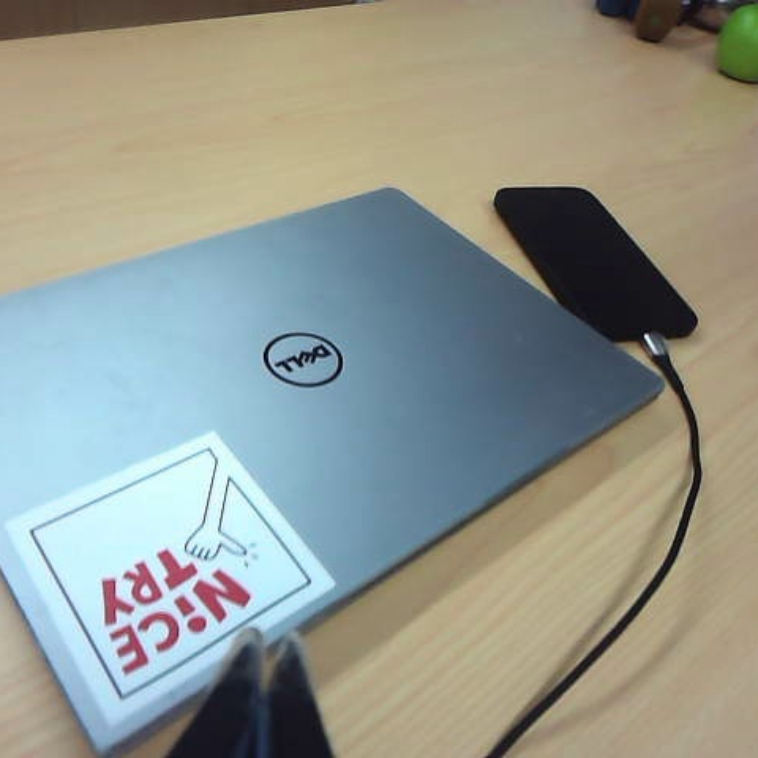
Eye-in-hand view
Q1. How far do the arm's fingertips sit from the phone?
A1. approximately 43 centimeters

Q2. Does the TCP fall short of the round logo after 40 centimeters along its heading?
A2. nope

